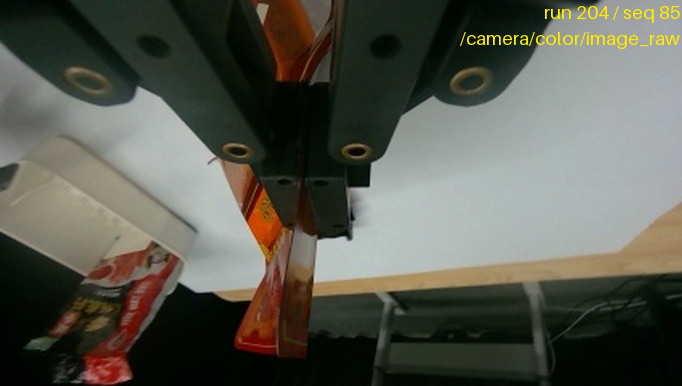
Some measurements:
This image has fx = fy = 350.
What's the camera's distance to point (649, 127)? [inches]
9.3
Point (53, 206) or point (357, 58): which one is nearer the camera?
point (357, 58)
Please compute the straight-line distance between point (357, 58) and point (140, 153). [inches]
16.7
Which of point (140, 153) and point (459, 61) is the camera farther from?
point (140, 153)
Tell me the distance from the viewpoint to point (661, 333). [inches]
57.5
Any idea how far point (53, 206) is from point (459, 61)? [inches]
23.4
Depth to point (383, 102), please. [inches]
2.4
